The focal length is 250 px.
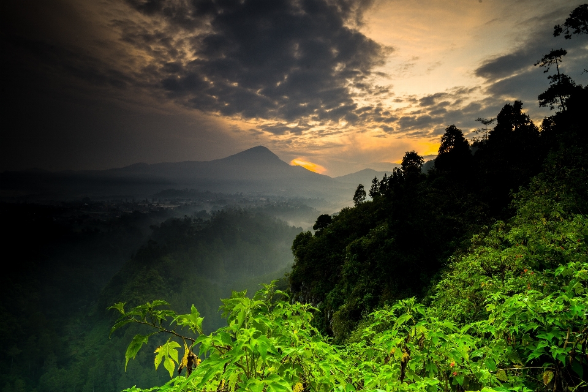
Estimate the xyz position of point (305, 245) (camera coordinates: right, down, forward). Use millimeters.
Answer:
(1219, 5306, 26422)

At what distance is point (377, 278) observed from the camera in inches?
587

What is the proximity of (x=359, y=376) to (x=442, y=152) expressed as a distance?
92.5ft

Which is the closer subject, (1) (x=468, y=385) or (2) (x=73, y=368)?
(1) (x=468, y=385)

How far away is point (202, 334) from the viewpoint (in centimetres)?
161

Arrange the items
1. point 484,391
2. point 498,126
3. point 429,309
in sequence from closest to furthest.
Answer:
point 484,391
point 429,309
point 498,126

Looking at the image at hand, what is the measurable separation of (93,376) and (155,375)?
15.7m

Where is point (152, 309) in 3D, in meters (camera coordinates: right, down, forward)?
(-1.16, 0.93, 2.02)

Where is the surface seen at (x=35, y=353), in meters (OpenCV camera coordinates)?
(-75.62, 46.09, 71.75)

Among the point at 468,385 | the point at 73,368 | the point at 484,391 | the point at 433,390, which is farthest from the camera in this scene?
the point at 73,368

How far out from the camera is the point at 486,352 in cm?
256

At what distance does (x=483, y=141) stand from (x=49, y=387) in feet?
362

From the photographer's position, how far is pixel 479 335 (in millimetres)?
3994

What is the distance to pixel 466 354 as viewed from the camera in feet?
6.80

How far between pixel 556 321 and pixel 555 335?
129 mm

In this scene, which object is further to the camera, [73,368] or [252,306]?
[73,368]

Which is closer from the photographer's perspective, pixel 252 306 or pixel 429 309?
pixel 252 306

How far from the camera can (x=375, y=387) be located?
79.8 inches

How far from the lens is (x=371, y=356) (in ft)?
10.2

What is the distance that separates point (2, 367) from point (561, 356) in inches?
4427

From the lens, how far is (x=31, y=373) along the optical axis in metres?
68.6

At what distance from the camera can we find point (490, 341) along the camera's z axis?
2.91 m

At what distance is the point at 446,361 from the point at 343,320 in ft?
42.9
